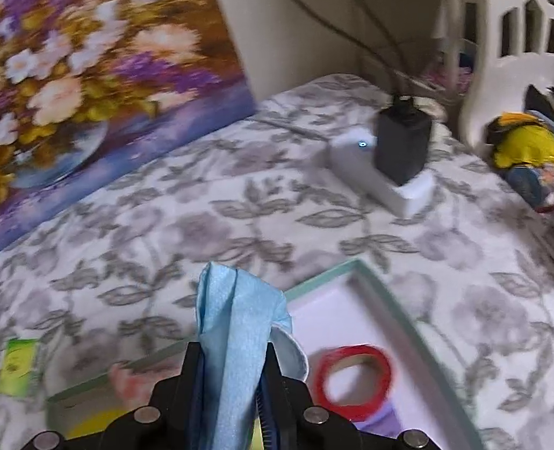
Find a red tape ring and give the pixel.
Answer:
[353,383]

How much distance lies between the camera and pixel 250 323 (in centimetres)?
10.9

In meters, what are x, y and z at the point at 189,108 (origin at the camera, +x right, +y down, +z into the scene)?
(-0.114, -0.162, 0.424)

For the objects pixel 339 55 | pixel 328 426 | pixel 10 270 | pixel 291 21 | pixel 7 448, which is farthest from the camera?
pixel 339 55

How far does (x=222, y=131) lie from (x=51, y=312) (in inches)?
12.83

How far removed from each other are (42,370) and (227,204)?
269 mm

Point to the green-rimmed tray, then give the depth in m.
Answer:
[421,375], 0.208 m

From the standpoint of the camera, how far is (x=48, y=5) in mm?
261

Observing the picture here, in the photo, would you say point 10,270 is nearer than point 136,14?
No

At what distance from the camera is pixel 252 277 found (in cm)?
12.6

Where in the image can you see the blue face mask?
[231, 359]

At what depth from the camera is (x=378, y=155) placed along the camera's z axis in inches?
11.99

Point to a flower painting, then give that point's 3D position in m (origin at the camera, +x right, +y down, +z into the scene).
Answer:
(30, 100), at (-0.302, -0.173, 0.313)

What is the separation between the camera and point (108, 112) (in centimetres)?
37.5

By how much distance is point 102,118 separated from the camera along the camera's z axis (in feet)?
1.234

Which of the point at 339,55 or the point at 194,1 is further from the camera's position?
the point at 339,55

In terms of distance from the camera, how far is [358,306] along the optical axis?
0.258 meters

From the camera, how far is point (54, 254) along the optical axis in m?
0.355

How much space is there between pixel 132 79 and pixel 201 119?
0.371 feet

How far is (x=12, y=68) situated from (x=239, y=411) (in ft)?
1.465

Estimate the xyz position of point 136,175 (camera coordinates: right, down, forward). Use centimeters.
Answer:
(-19.2, -7.3, 42.7)
